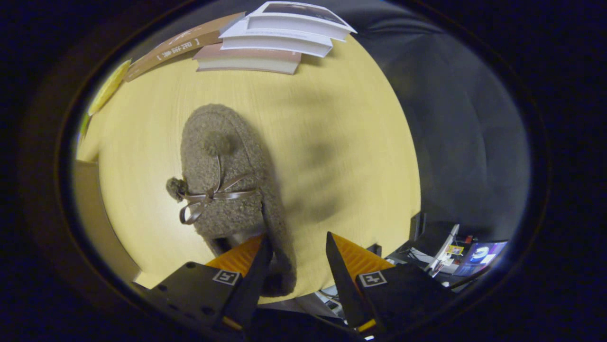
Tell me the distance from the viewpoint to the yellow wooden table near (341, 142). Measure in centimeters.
22.4 cm

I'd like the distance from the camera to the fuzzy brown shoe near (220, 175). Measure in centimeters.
10.6 cm

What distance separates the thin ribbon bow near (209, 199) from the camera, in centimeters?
10.1 cm

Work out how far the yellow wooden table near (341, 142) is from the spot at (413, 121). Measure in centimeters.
68.8 cm

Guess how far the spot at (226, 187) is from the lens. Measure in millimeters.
108 mm

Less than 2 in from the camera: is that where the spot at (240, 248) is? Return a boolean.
false

